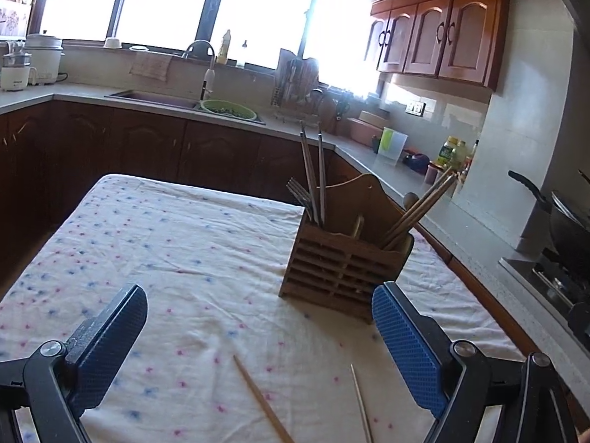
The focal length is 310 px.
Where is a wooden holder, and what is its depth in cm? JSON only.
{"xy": [334, 270], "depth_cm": 37.9}
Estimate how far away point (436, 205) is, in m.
0.873
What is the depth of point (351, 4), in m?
1.813
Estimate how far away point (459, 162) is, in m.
1.175
